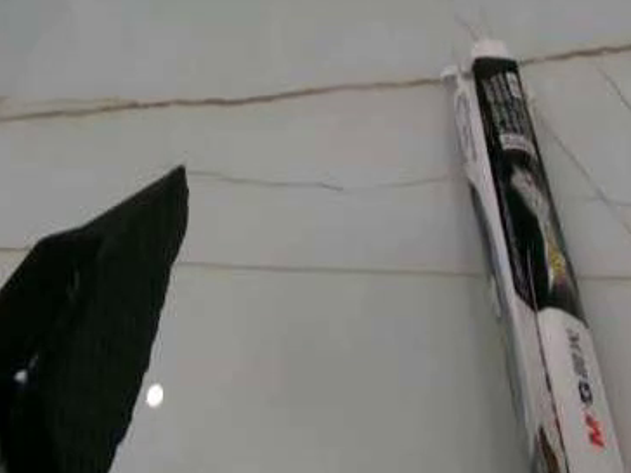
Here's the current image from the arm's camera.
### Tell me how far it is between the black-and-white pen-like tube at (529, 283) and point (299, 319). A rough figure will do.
Estimated: 10 centimeters.

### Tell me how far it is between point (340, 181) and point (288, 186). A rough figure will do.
Estimated: 3 centimeters.

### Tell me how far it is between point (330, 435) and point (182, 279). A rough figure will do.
Estimated: 10 centimeters.

